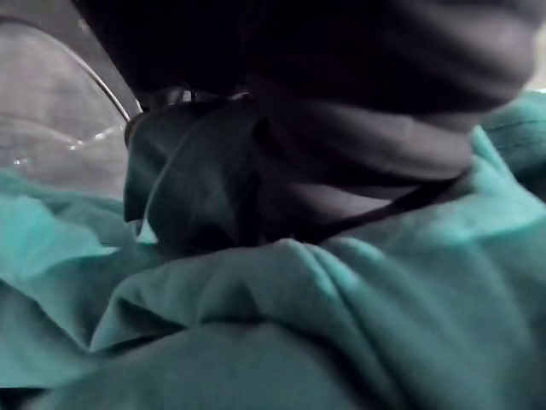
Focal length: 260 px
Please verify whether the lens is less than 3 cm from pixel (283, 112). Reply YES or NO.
NO
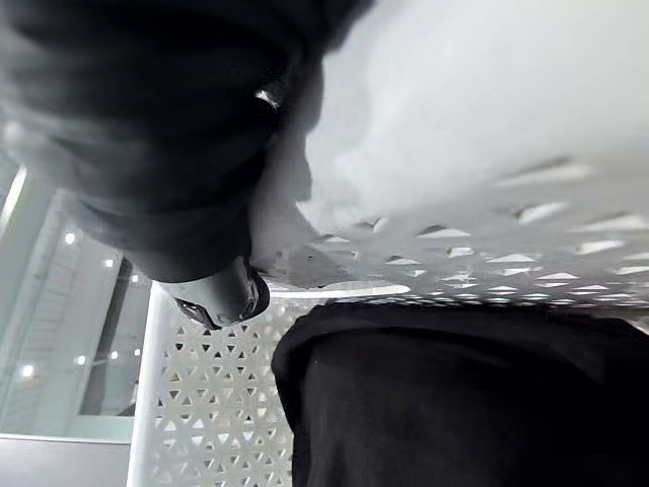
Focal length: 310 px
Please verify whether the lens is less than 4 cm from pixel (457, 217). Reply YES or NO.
NO
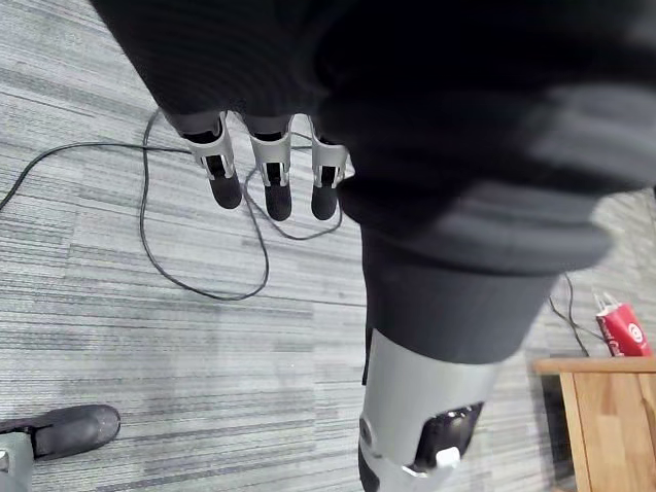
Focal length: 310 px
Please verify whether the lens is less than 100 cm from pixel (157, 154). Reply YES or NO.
YES
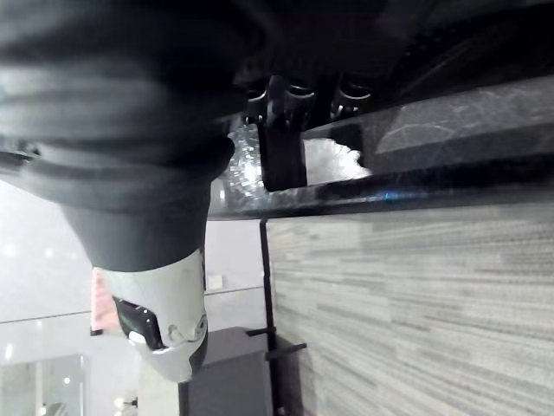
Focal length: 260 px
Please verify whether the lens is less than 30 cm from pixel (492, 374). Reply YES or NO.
NO
